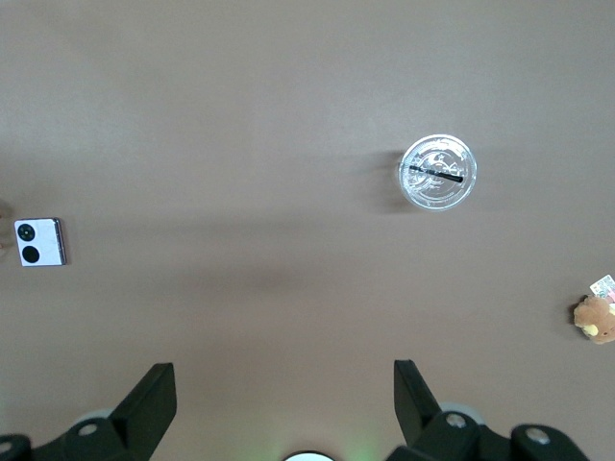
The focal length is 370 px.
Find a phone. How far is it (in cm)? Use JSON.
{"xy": [39, 234], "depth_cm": 64.6}
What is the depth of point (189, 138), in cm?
62.4
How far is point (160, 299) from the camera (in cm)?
68.1
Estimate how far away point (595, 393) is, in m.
0.661
